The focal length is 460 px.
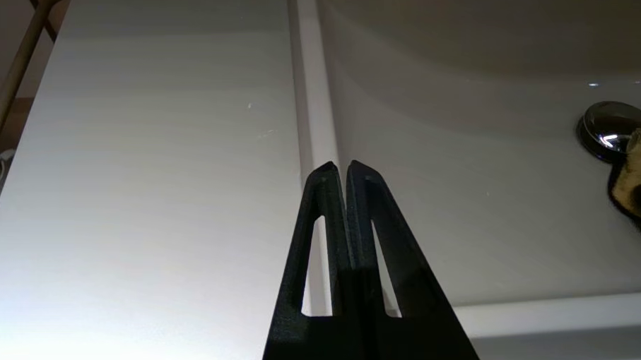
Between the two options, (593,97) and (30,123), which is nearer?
(30,123)

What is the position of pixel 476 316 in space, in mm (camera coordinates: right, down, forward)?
(76, 67, 222)

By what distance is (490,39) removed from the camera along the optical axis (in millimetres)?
466

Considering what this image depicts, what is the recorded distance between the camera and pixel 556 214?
38.8cm

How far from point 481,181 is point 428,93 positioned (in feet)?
0.353

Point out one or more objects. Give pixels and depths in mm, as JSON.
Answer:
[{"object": "counter", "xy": [145, 186], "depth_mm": 325}, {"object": "chrome drain plug", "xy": [610, 127], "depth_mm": 438}]

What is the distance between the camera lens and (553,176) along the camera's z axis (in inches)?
16.36

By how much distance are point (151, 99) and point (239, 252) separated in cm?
16.4

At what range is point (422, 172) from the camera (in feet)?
1.311

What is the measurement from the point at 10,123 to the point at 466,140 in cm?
40.6

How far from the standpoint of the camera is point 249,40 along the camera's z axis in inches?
16.93

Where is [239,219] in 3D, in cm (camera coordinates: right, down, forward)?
(-5.7, 2.7, 31.4)

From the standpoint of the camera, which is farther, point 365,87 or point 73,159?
point 365,87

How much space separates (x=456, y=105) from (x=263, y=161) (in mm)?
221

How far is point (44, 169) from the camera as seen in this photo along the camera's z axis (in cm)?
32.8

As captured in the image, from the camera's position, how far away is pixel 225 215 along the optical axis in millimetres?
315

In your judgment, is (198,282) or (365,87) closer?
(198,282)

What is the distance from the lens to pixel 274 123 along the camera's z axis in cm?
37.0
